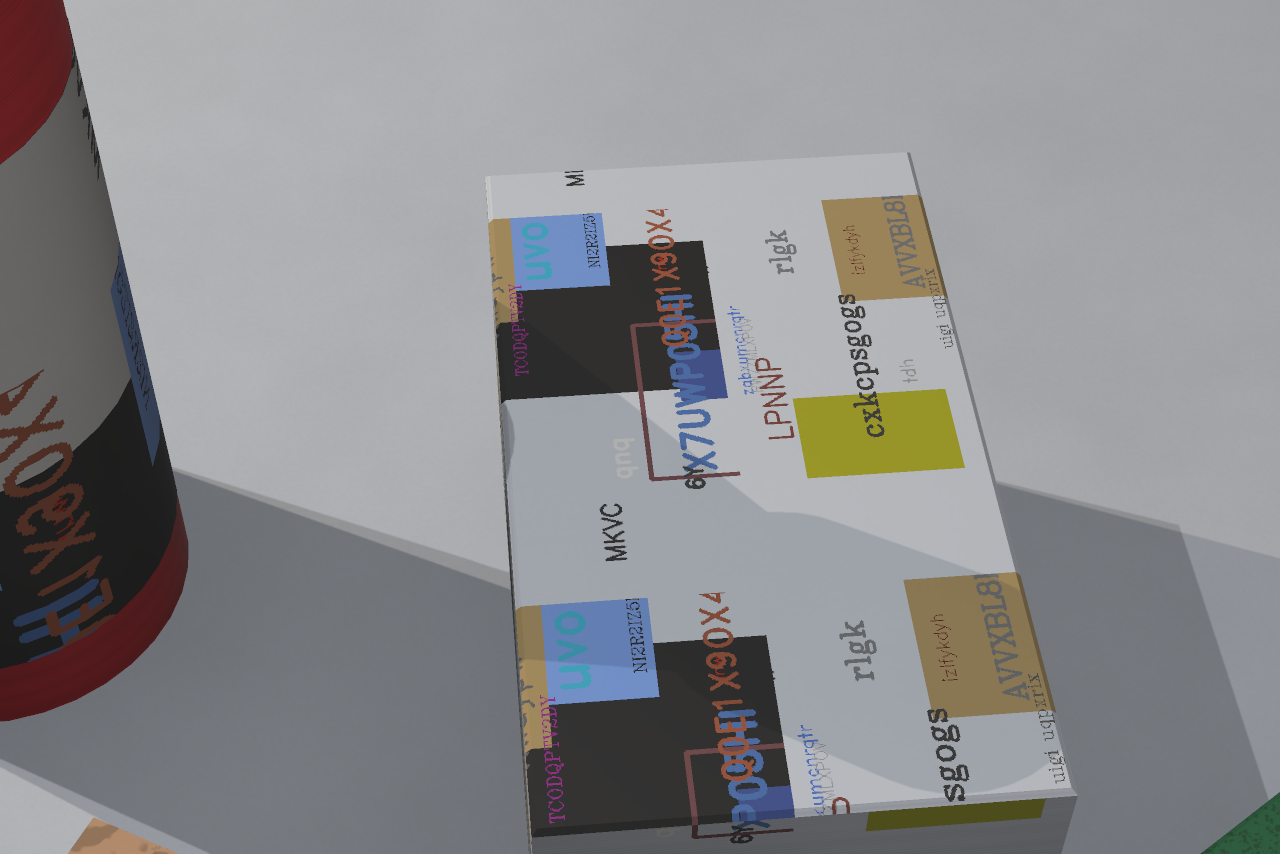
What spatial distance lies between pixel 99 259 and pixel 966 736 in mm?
149

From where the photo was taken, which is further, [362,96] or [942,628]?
[362,96]

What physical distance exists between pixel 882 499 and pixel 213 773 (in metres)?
0.131

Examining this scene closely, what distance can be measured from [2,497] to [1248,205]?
269mm

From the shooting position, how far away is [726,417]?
32.9 centimetres

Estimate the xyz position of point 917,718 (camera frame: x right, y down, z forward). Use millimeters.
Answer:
(37, 39, 294)

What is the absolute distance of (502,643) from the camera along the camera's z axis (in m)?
0.396

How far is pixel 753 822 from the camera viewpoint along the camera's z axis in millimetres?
285

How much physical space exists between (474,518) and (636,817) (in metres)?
0.139

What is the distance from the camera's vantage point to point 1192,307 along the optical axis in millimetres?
453

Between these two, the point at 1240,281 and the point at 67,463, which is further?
the point at 1240,281

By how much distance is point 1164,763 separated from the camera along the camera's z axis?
38.0 centimetres

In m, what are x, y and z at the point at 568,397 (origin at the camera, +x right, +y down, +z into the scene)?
(-0.011, -0.004, 0.332)

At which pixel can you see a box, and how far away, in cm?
[757,523], 31.6 cm

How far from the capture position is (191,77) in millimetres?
499

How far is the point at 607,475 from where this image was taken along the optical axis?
32.1 centimetres

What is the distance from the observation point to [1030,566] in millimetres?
408

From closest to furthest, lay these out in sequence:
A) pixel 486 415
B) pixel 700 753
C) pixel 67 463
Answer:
pixel 700 753
pixel 67 463
pixel 486 415
